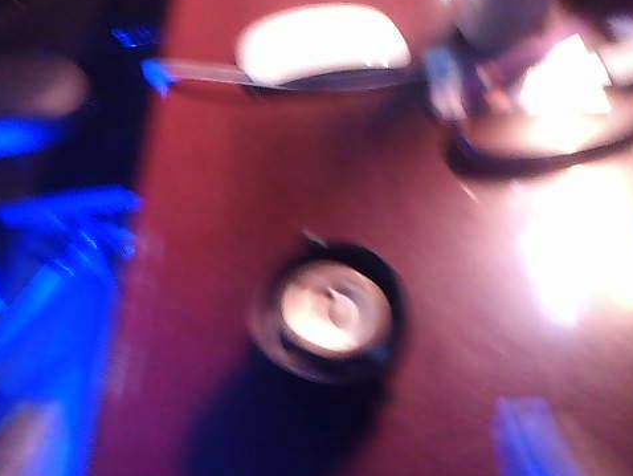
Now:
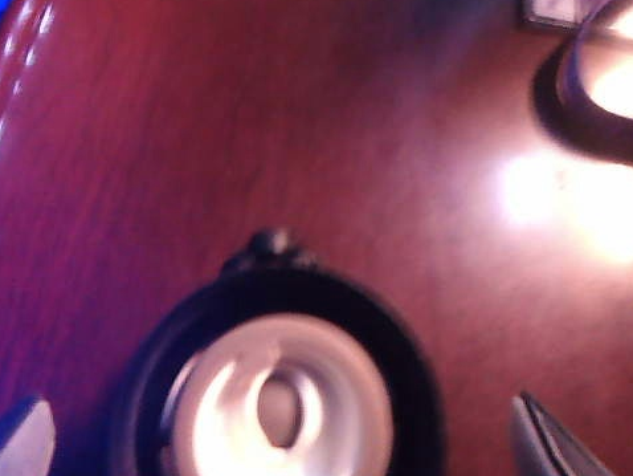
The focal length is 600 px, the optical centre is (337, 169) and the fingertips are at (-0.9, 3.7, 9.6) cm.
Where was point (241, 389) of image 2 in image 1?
[317, 302]
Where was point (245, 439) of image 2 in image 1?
[324, 323]
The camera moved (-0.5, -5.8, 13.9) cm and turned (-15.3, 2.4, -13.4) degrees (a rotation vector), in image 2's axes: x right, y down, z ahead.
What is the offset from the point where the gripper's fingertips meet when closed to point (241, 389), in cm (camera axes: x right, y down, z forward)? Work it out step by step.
Same point in image 1: (317, 302)
Lens distortion: small
Corrected for the turn = (317, 302) rotated by (15.3, -2.4, 13.4) degrees = (281, 130)
Shift in y = 130 - 389 = -259 px
Pixels from centre = 130 - 169 = -39 px
Depth = (focal length · move down - pixels from centre · move ahead) / shift = (600 · (-5.8) - (-39) · 13.9) / (-259) = (-3480 - (-542.1)) / (-259) = -2937.9 / (-259) = 11.3 cm
Right of the camera = (x - centre x) · depth / focal length = (241 - 337) · 11.3 / 600 = -1.8 cm
Down from the camera = (y - centre y) · depth / focal length = (389 - 169) · 11.3 / 600 = 4.1 cm
From the fingertips = (right, down, depth) - fingertips = (-1.8, 4.1, 11.3) - (-0.9, 3.7, 9.6) = (-0.9, 0.4, 1.7) cm
If I closed now, would that point be between the fingertips? maybe
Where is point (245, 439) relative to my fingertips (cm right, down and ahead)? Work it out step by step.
Same point in image 1: (324, 323)
Lens distortion: small
Corrected for the turn = (324, 323) rotated by (15.3, -2.4, 13.4) degrees = (284, 151)
Shift in y = 151 - 439 = -288 px
Pixels from centre = 151 - 169 = -18 px
Depth = (focal length · move down - pixels from centre · move ahead) / shift = (600 · (-5.8) - (-18) · 13.9) / (-288) = (-3480 - (-250.2)) / (-288) = -3229.8 / (-288) = 11.2 cm
Right of the camera = (x - centre x) · depth / focal length = (245 - 337) · 11.2 / 600 = -1.7 cm
Down from the camera = (y - centre y) · depth / focal length = (439 - 169) · 11.2 / 600 = 5.0 cm
From the fingertips = (right, down, depth) - fingertips = (-1.7, 5.0, 11.2) - (-0.9, 3.7, 9.6) = (-0.8, 1.3, 1.6) cm
If I closed now, would that point be between the fingertips? no
